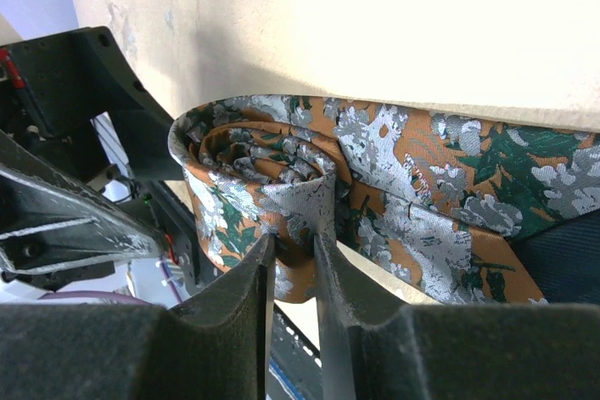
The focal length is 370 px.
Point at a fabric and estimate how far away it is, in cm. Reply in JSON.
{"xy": [428, 185], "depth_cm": 13.2}
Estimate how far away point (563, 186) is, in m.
0.098
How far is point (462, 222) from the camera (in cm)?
12.4
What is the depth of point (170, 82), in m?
0.313
